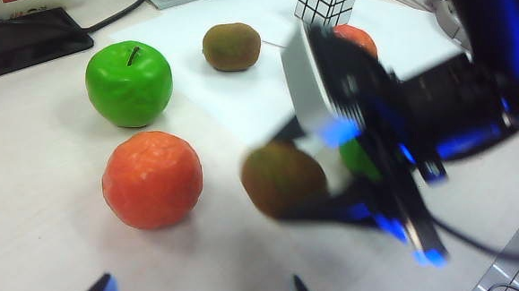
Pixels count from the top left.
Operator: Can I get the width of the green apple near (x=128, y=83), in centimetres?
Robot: Around 7.9 centimetres
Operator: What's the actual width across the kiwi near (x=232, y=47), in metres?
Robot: Around 0.068 metres
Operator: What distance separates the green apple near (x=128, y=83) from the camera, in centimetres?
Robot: Around 36.3 centimetres
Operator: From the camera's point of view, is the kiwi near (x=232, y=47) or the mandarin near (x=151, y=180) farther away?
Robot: The kiwi
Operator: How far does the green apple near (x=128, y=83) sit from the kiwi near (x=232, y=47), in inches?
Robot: Around 5.7 inches
